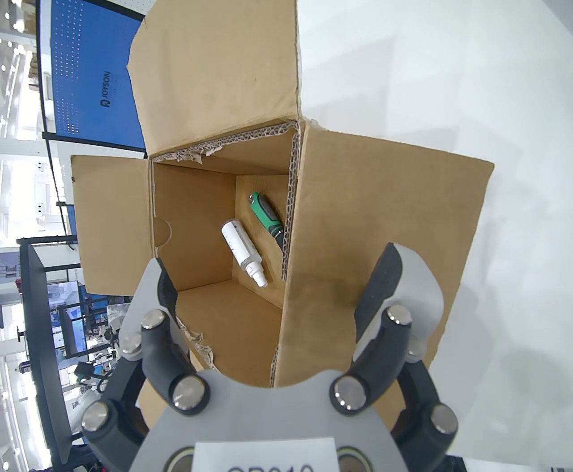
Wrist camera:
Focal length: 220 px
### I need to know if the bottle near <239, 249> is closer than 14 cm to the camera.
no

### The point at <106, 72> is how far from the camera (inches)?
71.2 in

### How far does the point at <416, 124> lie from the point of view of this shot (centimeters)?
20.1 cm

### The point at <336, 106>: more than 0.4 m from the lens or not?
no

